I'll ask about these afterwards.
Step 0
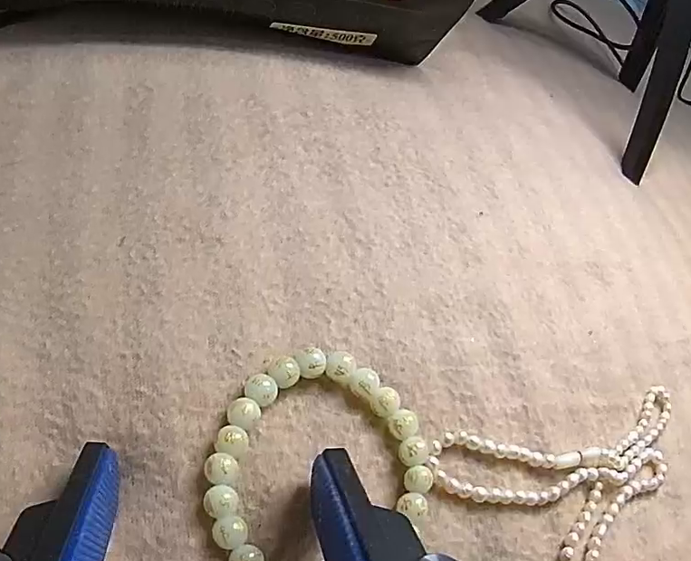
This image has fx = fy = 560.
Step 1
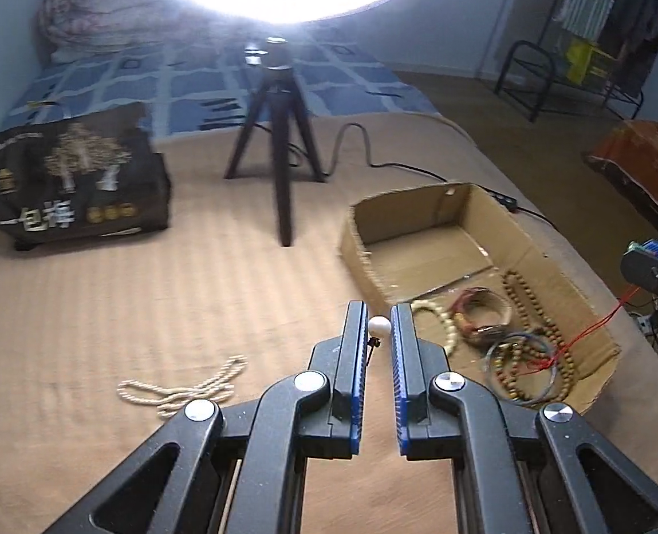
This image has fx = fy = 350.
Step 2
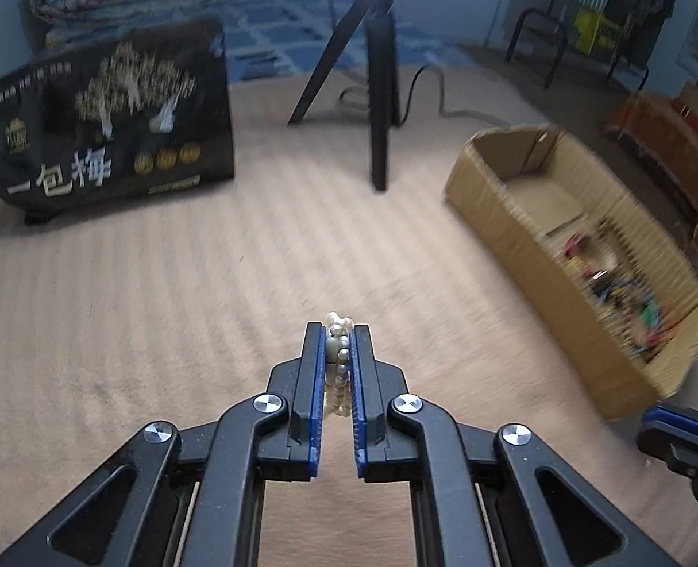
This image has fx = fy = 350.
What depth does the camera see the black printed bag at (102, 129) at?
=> 204mm.
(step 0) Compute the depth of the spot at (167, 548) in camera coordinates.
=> 105mm.
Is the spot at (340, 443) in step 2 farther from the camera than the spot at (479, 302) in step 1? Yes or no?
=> No.
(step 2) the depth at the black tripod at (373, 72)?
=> 256mm.
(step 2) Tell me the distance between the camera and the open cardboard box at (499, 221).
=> 247mm.
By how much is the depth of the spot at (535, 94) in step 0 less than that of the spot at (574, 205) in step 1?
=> 797mm.
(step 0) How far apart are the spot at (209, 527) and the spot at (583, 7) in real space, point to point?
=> 475mm.
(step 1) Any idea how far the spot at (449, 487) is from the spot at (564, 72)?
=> 2160mm.
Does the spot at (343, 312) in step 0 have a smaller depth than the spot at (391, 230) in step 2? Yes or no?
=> Yes.
